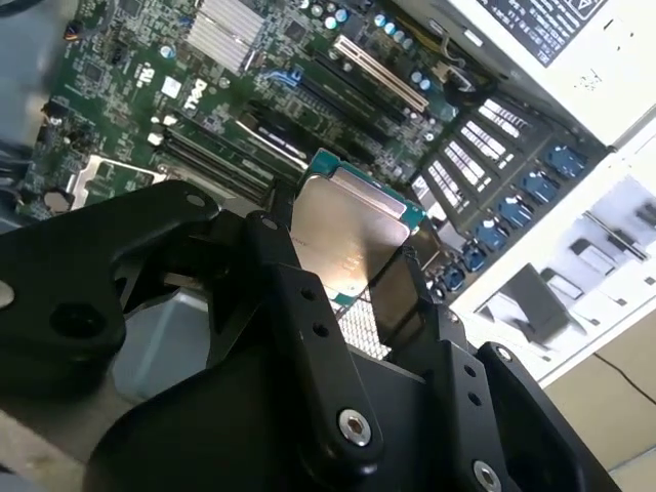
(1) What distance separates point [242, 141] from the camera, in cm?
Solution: 34.5 centimetres.
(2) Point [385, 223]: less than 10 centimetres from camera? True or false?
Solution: False.
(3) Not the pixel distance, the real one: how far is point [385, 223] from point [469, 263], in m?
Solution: 0.157 metres.
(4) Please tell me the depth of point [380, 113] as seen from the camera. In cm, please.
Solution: 33.6 centimetres.
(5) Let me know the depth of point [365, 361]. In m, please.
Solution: 0.087 metres.
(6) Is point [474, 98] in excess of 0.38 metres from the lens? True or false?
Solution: False.
